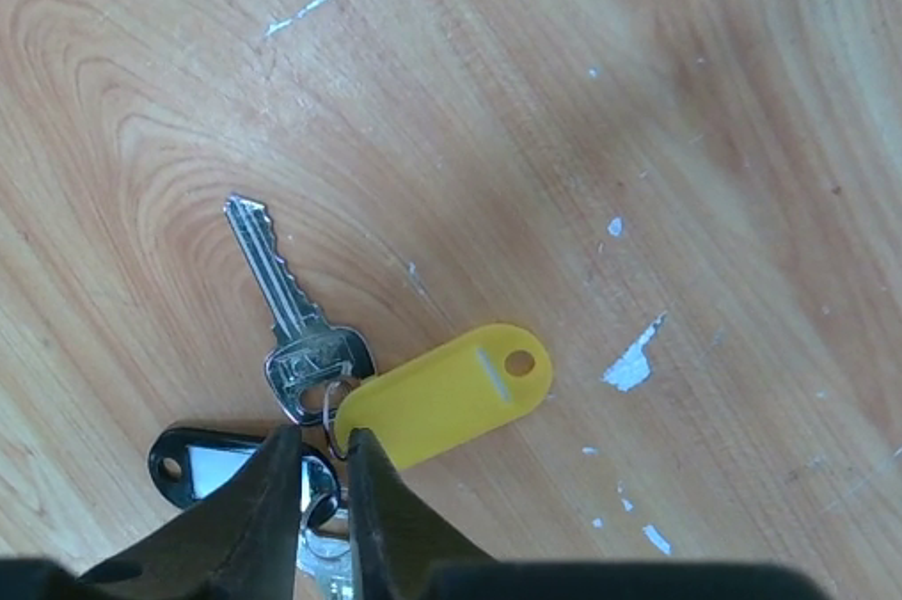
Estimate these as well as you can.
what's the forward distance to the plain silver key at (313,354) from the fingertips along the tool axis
1.6 cm
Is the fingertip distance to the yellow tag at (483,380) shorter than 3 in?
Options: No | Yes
Yes
